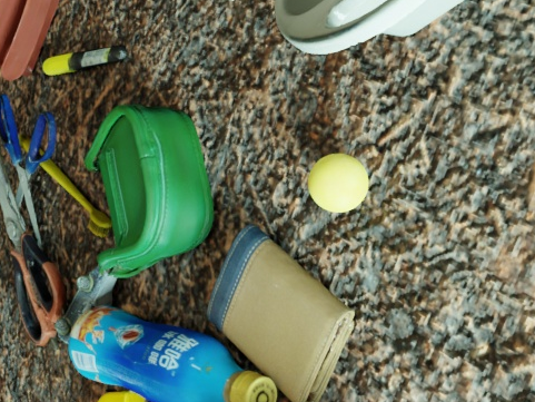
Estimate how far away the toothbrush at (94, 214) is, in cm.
100.1
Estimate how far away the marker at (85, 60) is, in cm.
98.3
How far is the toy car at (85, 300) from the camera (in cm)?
92.3
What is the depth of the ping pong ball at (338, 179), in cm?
69.6
